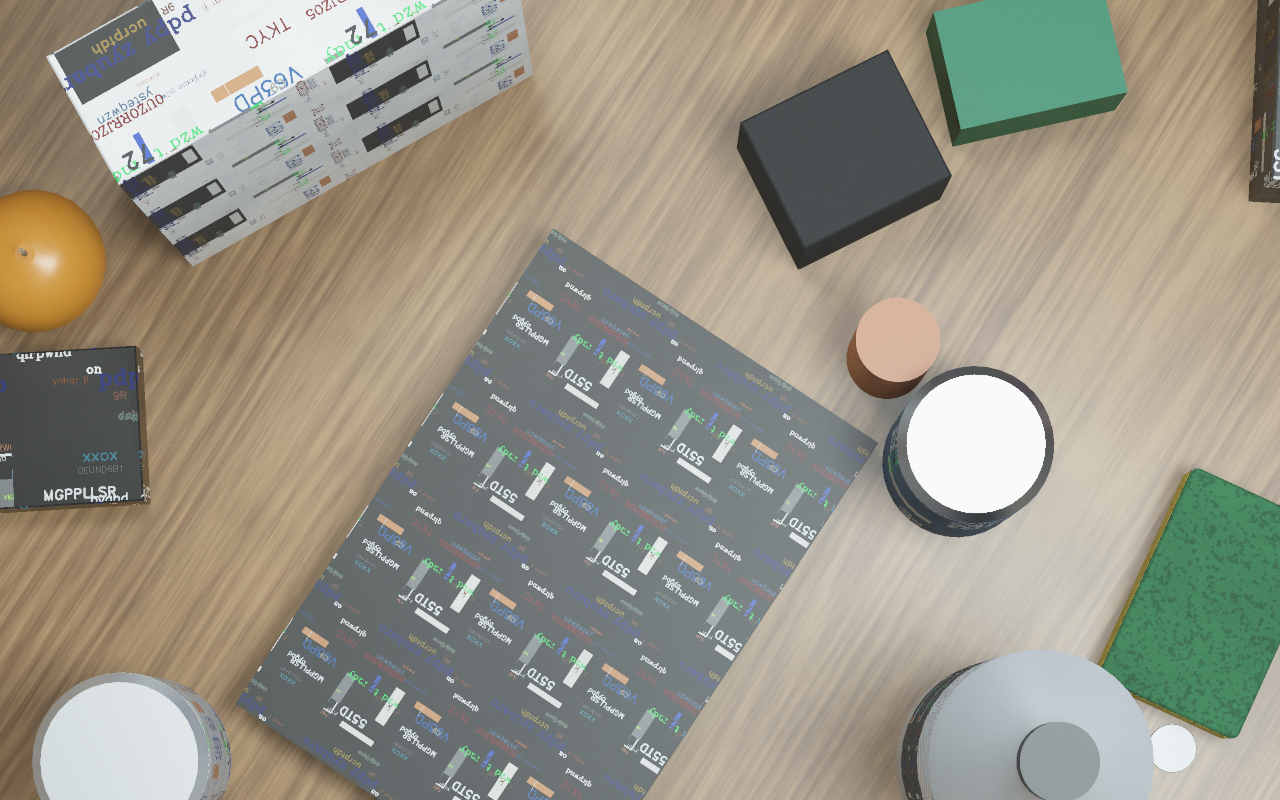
<question>Which is farther away in this picture, the bottle seen at x=1026, y=734 or the coin seen at x=1173, y=748? Tell me briefly.</question>
<answer>Probably the coin.</answer>
<question>Guess how far the cylinder seen at x=893, y=348 is from the lens. (Unit: m) Answer in a sentence.</question>
<answer>It's about 1.90 m away.</answer>
<question>The point at x=780, y=226 — depth in m? Answer in a sentence.</question>
<answer>The depth is 1.97 m.</answer>
<question>Under 1 m from the camera, the point at x=552, y=565? Return a boolean.</question>
<answer>false</answer>
<question>Determine whether the box seen at x=842, y=159 is located at a distance greater than 3.4 m from the camera. Return a boolean.</question>
<answer>false</answer>
<question>How far off is the point at x=844, y=87 from whoever took this picture in m? Tell me briefly.</question>
<answer>Somewhere near 1.92 m.</answer>
<question>How far is the coin seen at x=1173, y=748 to the point at x=77, y=268 in m? Tell me briefly.</question>
<answer>Approximately 0.53 m.</answer>
